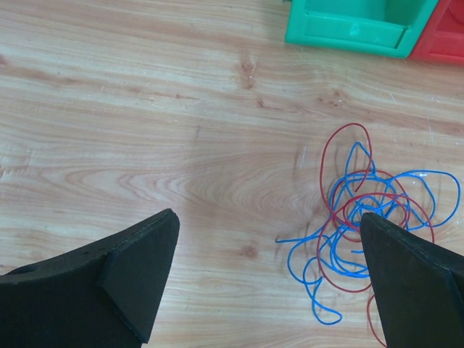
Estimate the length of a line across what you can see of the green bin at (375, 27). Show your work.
Actual size ≈ 12.1 cm
Edges: (287, 29), (423, 29)
Apparent size = 423 − 287 = 136 px
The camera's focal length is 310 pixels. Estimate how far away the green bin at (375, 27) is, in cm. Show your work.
Distance = focal length × actual size / apparent size = 310 × 12.1 / 136 = 27.6 cm
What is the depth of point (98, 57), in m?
0.275
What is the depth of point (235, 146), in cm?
29.5
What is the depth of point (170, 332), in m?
0.281
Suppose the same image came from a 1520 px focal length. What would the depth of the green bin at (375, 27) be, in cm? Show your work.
Distance = focal length × actual size / apparent size = 1520 × 12.1 / 136 = 135.2 cm
